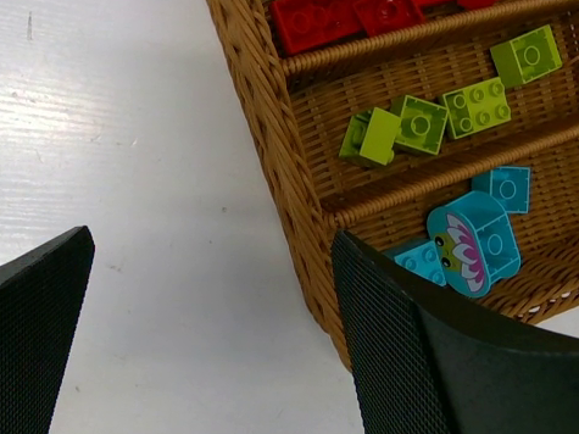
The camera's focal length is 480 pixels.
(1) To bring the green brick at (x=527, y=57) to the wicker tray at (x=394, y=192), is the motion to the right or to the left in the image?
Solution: left
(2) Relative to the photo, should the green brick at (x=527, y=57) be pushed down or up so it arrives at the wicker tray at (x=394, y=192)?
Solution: down
